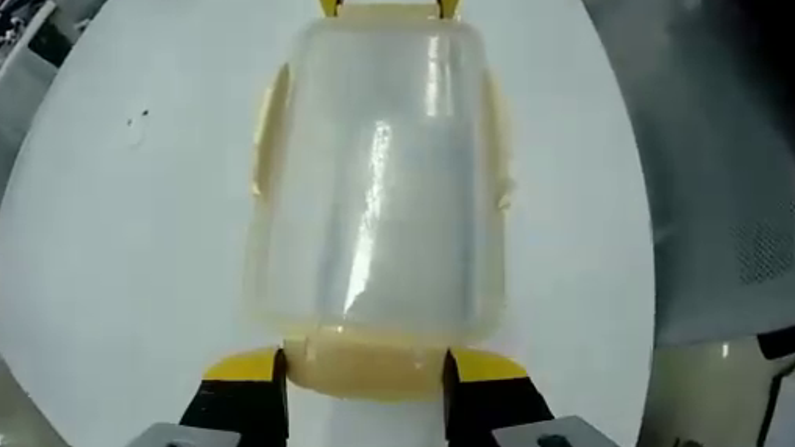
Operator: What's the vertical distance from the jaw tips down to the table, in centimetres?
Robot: 12.1
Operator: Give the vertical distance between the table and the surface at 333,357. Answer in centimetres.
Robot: 13.1
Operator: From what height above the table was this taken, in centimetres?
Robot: 25.2
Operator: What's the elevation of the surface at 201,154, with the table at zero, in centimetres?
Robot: 0.0
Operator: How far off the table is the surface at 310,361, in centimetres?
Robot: 13.2
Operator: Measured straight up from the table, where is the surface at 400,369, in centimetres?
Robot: 12.5
